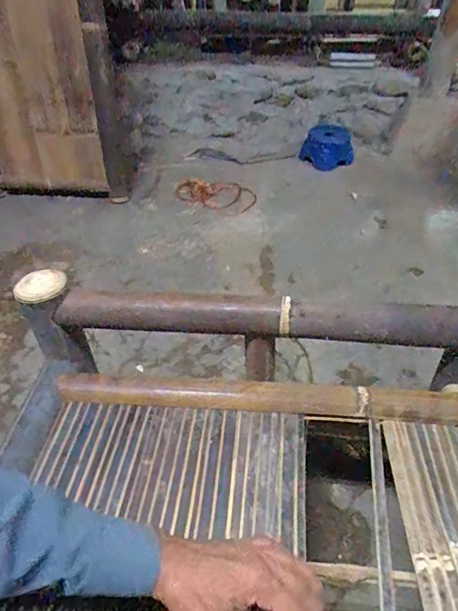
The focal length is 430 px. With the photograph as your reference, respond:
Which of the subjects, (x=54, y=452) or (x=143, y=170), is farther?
(x=143, y=170)

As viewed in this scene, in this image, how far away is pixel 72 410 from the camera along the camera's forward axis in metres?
0.644

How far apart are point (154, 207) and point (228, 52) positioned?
28.95 inches

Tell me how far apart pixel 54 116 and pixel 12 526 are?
1412 mm

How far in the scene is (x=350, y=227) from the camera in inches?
59.90

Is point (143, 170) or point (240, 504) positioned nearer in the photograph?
point (240, 504)

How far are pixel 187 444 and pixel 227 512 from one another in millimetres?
108

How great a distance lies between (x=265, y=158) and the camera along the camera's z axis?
1.894 meters

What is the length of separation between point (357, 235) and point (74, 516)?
1350 mm

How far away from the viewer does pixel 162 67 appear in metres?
1.842

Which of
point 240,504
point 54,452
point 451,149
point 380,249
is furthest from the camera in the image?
point 451,149

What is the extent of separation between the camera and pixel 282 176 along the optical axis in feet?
5.717

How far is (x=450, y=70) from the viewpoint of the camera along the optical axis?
1.714 meters

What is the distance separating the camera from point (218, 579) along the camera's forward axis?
1.242 feet

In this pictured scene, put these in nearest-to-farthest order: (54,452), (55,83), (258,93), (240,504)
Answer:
(240,504) < (54,452) < (55,83) < (258,93)

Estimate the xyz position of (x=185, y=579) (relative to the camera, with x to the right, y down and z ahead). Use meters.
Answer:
(-0.038, 0.241, 0.380)

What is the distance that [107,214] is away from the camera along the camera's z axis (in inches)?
66.14

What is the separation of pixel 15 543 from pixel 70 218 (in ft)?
4.869

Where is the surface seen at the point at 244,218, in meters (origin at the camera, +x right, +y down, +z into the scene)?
(0.055, -0.317, 1.569)

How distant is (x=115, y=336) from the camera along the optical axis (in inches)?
45.57

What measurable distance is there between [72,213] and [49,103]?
1.334 feet

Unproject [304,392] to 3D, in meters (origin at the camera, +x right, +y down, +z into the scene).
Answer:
(0.110, 0.128, 0.633)

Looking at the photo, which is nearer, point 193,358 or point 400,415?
point 400,415
